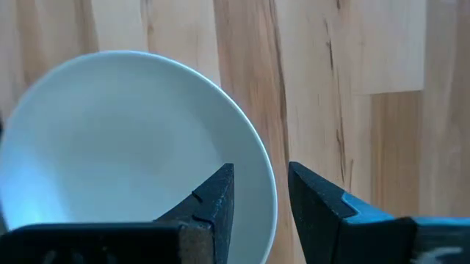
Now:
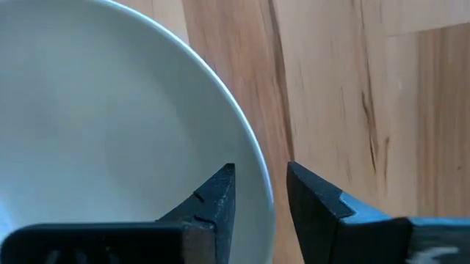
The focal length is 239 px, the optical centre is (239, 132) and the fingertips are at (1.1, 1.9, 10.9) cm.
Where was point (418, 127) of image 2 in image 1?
[372, 154]
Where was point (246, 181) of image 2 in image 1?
[255, 185]
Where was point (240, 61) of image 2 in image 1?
[256, 101]
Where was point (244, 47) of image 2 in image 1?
[259, 91]
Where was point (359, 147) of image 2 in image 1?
[333, 165]
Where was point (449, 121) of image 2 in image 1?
[390, 151]
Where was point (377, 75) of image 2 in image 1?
[346, 119]
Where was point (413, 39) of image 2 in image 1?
[369, 98]
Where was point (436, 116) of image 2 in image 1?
[383, 147]
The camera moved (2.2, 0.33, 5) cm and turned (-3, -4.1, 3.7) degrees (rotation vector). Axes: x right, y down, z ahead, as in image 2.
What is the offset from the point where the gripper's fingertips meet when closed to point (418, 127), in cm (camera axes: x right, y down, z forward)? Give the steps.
In image 1: (372, 154)
Lens distortion: small, but the parallax is too slight for a reliable depth
Estimated depth ≈ 10.9 cm
Right of the camera = (x − centre x) × depth ÷ focal length = (418 − 239) × 10.9 ÷ 239 = 8.2 cm
Down from the camera = (y − centre y) × depth ÷ focal length = (127 − 132) × 10.9 ÷ 239 = -0.2 cm
From the fingertips = (right, down, depth) − fingertips = (8.2, -0.2, 10.9) − (1.1, 1.9, 10.9) = (7.1, -2.1, 0.0) cm
Between the fingers? no
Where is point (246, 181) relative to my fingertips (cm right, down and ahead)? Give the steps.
In image 1: (255, 185)
Lens distortion: small
Without the rotation = (255, 185) rotated by (3, 4.1, -3.7) degrees = (275, 171)
Parallax in x = 275 − 246 = 29 px
Pixels from centre = 275 − 239 = 36 px
Depth = (focal length × move right − pixels from centre × move ahead) ÷ parallax = (239 × 2.2 − 36 × 5) ÷ 29 = (525.8 − 180) ÷ 29 = 345.8 ÷ 29 = 11.9 cm
Right of the camera = (x − centre x) × depth ÷ focal length = (246 − 239) × 11.9 ÷ 239 = 0.3 cm
Down from the camera = (y − centre y) × depth ÷ focal length = (181 − 132) × 11.9 ÷ 239 = 2.4 cm
From the fingertips = (right, down, depth) − fingertips = (0.3, 2.4, 11.9) − (1.1, 1.9, 10.9) = (-0.8, 0.5, 1.0) cm
Between the fingers? maybe
